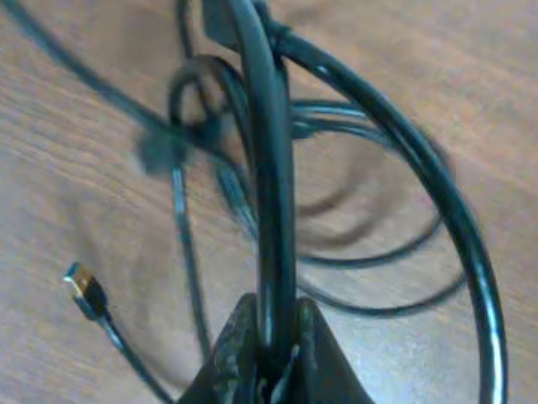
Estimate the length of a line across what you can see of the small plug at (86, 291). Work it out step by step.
True size ~ 3.4 cm
Opposite edges: (70, 267), (103, 316)
Apparent size = sqrt((103 - 70)**2 + (316 - 267)**2) = 59 px
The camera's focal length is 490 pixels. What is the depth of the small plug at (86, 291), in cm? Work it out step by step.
Distance from the camera = focal length * true size / apparent size = 490 * 3.4 / 59 = 28.2 cm
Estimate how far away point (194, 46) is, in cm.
28.2
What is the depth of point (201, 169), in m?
0.281
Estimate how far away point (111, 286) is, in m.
0.275
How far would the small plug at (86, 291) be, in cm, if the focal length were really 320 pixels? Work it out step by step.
Distance from the camera = focal length * true size / apparent size = 320 * 3.4 / 59 = 18.4 cm
